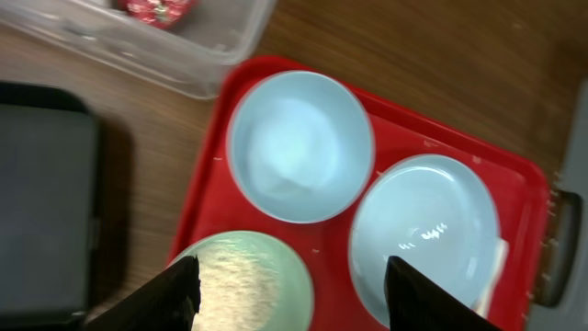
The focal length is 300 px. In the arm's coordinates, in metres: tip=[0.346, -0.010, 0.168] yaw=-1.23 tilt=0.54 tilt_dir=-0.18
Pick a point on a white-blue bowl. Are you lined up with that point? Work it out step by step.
White-blue bowl: pixel (300, 137)
Spot straight below the gripper: (235, 205)
Gap right in the image ≈ 0.059 m
Gap up in the image ≈ 0.063 m
Image right, in the arm's axes = (cos(yaw), sin(yaw)) = (cos(-1.23), sin(-1.23)) = (0.334, -0.942)
Image up, in the arm's axes = (-sin(yaw), cos(yaw)) = (0.942, 0.334)
Move = gap right × image right + gap up × image up = 0.059 × (0.334, -0.942) + 0.063 × (0.942, 0.334) = (0.079, -0.035) m
Goal = tip + move = (0.346, -0.010) + (0.079, -0.035) = (0.425, -0.045) m
Distance to move = √(0.079² + (-0.035)²) = 0.086 m
Lined up (within 0.02 m)? 0.086 ≥ 0.02, so no
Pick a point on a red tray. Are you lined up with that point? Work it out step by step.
Red tray: pixel (219, 211)
Spot straight below the gripper: (235, 205)
Gap right in the image ≈ -0.014 m
Gap up in the image ≈ -0.006 m
Image right, in the arm's axes = (cos(yaw), sin(yaw)) = (cos(-1.23), sin(-1.23)) = (0.334, -0.942)
Image up, in the arm's axes = (-sin(yaw), cos(yaw)) = (0.942, 0.334)
Move = gap right × image right + gap up × image up = -0.014 × (0.334, -0.942) + (-0.006) × (0.942, 0.334) = (-0.010, 0.011) m
Goal = tip + move = (0.346, -0.010) + (-0.010, 0.011) = (0.336, 0.001) m
Distance to move = √((-0.010)² + 0.011²) = 0.015 m
Lined up (within 0.02 m)? 0.015 < 0.02, so yes
